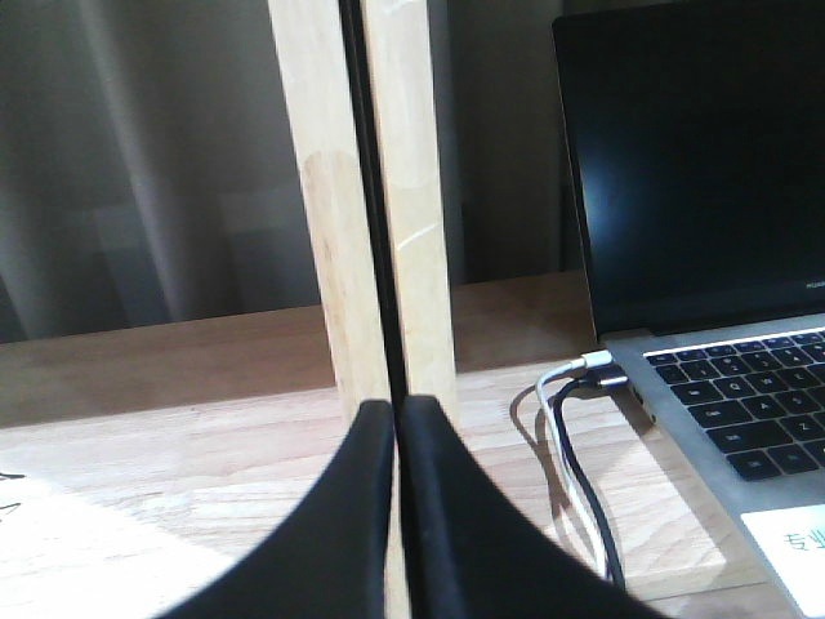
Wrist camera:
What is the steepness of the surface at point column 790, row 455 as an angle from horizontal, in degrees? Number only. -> 1
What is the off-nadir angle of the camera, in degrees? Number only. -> 63
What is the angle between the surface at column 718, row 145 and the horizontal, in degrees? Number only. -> 67
